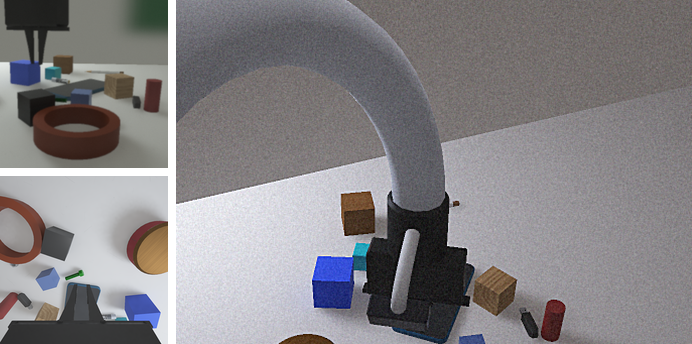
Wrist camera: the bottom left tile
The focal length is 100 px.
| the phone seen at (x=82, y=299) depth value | 224 millimeters |
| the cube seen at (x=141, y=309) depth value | 193 millimeters |
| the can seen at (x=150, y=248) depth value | 144 millimeters |
